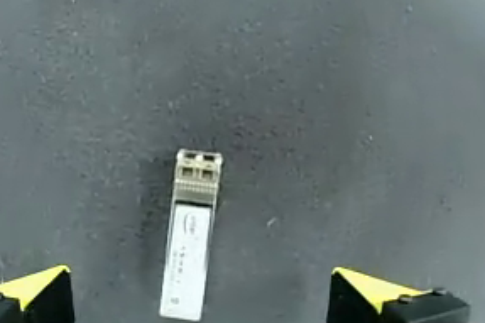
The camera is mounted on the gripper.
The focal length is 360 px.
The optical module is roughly 0.014 meters across.
